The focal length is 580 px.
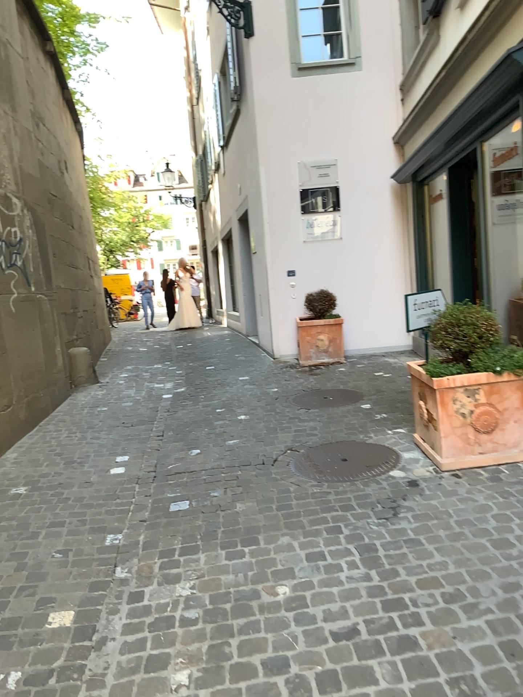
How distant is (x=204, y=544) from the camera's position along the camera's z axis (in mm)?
2844

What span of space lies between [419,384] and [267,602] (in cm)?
172

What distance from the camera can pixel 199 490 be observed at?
353 cm

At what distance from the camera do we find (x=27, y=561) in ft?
9.20

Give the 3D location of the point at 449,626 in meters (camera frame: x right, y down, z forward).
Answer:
(0.66, 0.99, 2.07)

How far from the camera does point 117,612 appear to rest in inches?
93.3

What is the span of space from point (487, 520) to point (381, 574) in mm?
678

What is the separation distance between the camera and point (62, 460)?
4.18 meters

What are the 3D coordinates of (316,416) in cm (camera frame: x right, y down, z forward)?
(44, 58, 482)

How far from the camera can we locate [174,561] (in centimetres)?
272

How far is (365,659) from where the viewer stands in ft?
6.43

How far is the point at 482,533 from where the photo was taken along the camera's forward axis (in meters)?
2.65

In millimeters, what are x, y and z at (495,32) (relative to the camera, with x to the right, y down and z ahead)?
(1588, -2137, 3959)

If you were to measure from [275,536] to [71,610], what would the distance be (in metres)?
0.98

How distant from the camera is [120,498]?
348 cm

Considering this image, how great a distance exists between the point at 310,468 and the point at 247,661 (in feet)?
5.68

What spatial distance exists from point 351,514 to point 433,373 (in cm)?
100

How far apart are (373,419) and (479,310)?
1.37 metres
